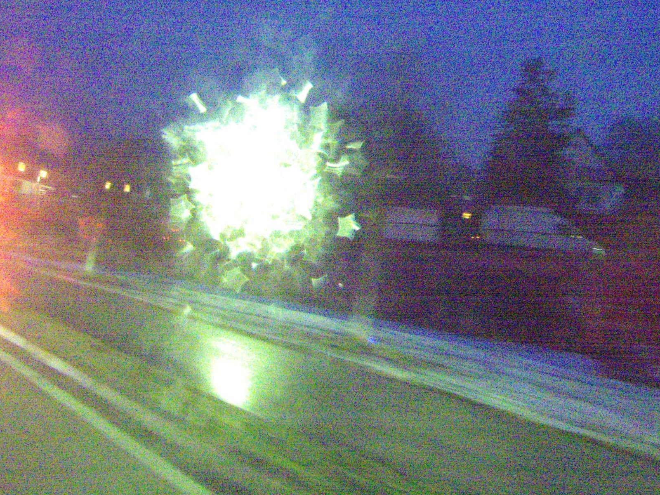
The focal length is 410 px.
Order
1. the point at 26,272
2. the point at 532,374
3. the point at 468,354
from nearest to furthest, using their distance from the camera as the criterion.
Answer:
the point at 532,374 → the point at 468,354 → the point at 26,272

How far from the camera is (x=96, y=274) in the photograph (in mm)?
16338

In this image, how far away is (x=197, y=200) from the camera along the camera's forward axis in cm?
4106

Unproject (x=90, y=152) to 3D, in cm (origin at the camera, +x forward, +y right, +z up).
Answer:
(1394, -839, 321)

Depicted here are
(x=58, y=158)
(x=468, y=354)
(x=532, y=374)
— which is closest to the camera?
(x=532, y=374)

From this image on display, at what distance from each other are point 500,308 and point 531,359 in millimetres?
7056

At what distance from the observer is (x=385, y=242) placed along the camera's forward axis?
20.8m

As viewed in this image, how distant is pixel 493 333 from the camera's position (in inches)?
735

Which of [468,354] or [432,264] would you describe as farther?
[432,264]

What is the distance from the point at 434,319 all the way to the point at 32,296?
16.1 meters

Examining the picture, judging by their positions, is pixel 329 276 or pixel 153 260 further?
pixel 153 260

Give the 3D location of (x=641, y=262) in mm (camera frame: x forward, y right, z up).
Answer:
(17238, 12628, -597)

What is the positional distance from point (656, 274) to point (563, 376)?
9163mm

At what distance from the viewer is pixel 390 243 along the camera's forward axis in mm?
20715

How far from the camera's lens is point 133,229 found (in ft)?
82.1

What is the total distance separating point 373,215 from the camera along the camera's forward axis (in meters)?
8.50

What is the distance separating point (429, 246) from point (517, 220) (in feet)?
15.5

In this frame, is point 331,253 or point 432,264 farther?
point 331,253

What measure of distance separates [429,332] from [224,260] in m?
13.0

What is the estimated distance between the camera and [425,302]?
64.8 ft

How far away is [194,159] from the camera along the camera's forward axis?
5026 cm

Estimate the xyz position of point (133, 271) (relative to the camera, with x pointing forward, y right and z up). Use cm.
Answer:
(2159, -1069, -126)

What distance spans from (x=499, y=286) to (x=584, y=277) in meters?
3.28
